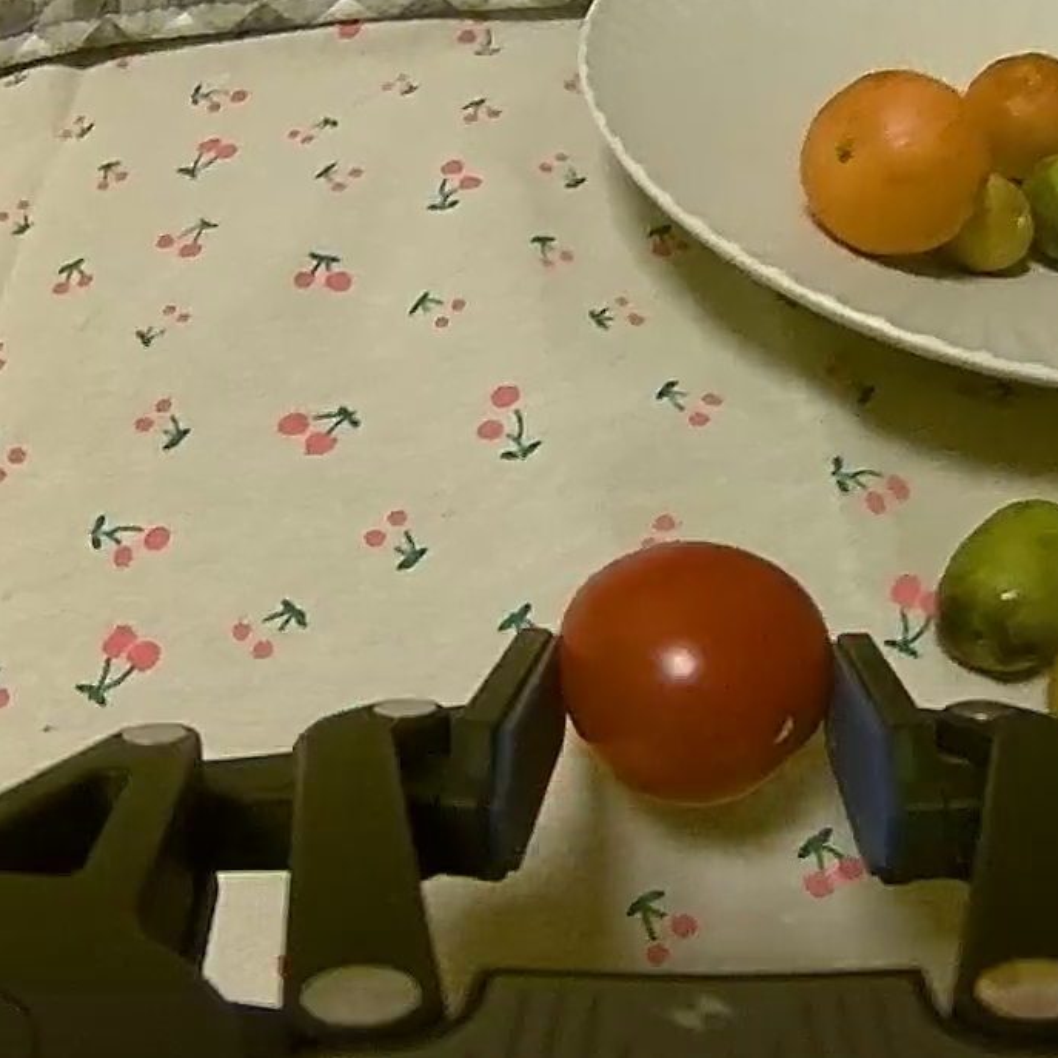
Measured across, the red tomato at (690, 649) comes to 3 cm.
The distance from the camera to the white fluted plate at (724, 37) is 31 cm.
